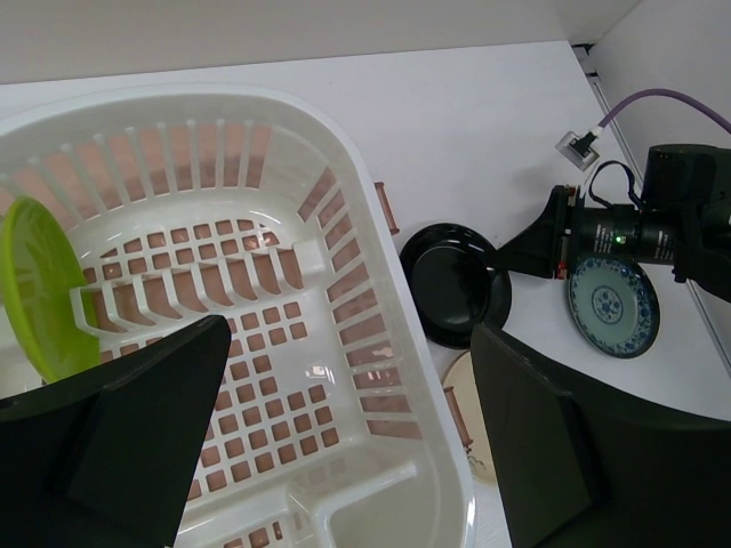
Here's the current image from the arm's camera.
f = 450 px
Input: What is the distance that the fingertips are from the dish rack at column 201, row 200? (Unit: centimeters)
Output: ~35.1 centimeters
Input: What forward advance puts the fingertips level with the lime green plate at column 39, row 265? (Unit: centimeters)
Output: ~11.9 centimeters
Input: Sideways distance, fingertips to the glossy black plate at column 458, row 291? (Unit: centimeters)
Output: right 11.3 centimeters
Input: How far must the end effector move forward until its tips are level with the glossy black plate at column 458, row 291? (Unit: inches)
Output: ~9.5 inches
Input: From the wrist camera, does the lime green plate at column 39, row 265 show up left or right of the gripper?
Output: left
